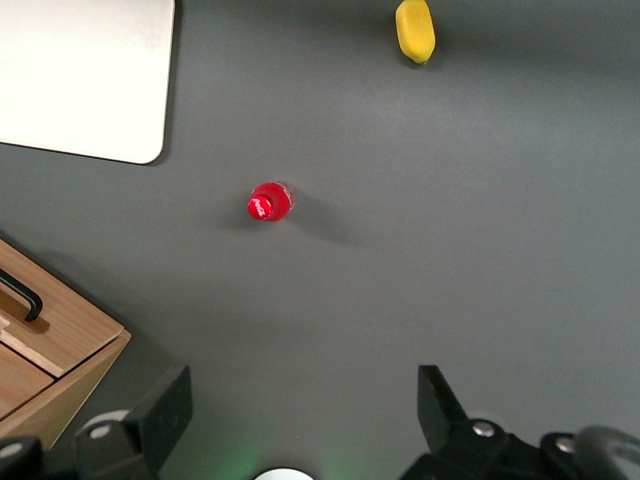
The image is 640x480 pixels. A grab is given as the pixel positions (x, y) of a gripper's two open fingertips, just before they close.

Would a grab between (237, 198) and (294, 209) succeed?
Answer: Yes

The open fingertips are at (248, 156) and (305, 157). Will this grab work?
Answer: No

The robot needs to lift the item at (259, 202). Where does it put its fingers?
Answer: [[257, 184], [281, 225]]

